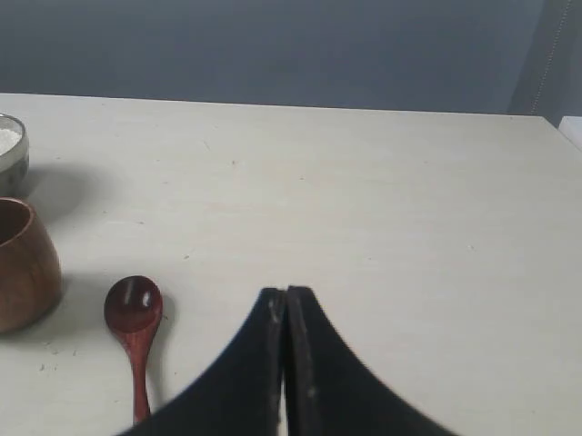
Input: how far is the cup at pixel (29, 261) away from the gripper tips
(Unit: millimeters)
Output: 251 mm
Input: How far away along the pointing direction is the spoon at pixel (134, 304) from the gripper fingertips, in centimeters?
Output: 18.2 cm
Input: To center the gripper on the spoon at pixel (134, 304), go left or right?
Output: left
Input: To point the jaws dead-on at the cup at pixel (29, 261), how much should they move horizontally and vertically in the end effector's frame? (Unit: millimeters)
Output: left: 171 mm, down: 72 mm
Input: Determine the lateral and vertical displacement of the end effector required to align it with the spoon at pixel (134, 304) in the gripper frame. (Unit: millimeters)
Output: left: 111 mm, down: 115 mm
